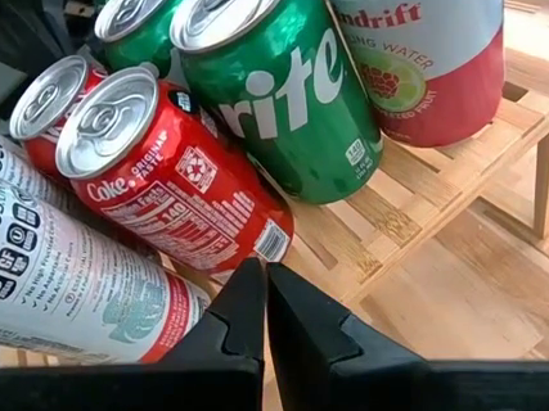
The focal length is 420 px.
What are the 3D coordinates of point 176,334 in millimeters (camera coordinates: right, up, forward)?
(-49, -64, 203)

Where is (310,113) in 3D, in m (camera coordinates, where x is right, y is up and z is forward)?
(0.015, 0.039, 0.179)

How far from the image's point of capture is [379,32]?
16.8 cm

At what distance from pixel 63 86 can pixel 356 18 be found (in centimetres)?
14.1

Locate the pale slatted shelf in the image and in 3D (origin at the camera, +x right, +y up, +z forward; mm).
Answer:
(431,193), at (80, 6, 223)

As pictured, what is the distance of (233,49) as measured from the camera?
152 millimetres

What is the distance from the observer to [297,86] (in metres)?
0.166

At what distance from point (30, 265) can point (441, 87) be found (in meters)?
0.180

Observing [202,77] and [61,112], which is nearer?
[202,77]

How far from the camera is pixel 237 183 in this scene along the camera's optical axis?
185 mm

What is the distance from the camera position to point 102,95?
170 millimetres

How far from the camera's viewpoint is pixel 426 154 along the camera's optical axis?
23.4 cm

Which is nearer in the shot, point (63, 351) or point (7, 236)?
point (7, 236)

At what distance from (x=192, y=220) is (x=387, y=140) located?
0.426ft

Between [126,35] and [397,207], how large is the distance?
16.1 cm

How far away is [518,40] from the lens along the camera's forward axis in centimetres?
44.6

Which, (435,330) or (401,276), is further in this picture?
(401,276)

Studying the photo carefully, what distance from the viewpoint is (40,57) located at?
23.9 cm

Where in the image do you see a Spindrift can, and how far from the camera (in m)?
(418, 50), 0.172 m
